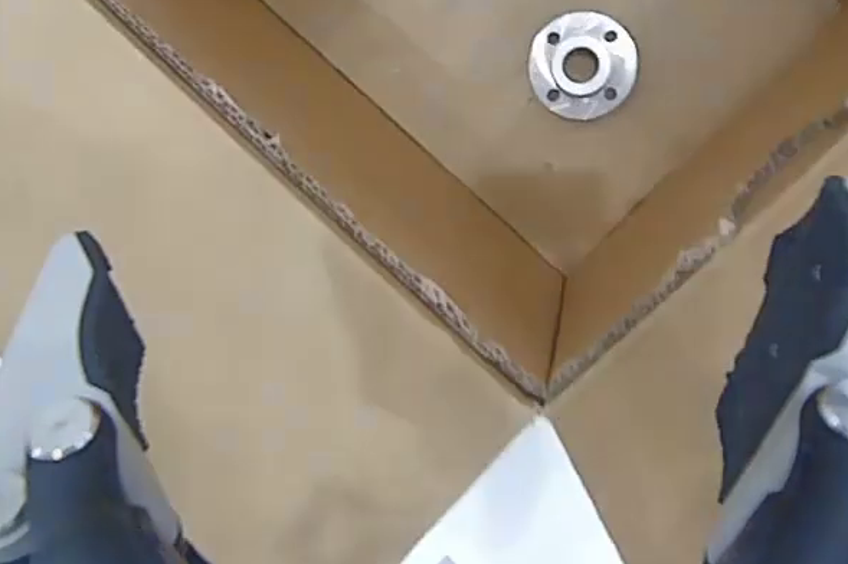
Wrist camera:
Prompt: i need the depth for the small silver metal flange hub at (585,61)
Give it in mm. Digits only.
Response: 367

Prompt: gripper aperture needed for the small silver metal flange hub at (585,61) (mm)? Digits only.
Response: 58

